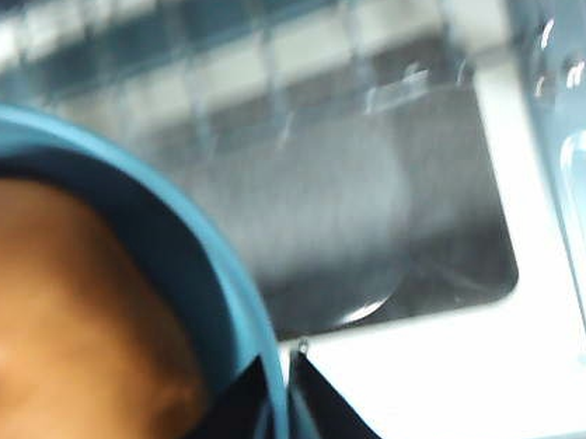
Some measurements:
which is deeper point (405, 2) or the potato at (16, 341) point (405, 2)
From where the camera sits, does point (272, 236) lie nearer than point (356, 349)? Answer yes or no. no
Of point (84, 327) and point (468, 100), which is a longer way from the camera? point (468, 100)
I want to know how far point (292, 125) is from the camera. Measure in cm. approx. 25 cm
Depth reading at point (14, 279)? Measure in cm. approx. 12 cm
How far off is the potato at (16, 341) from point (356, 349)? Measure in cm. approx. 13 cm
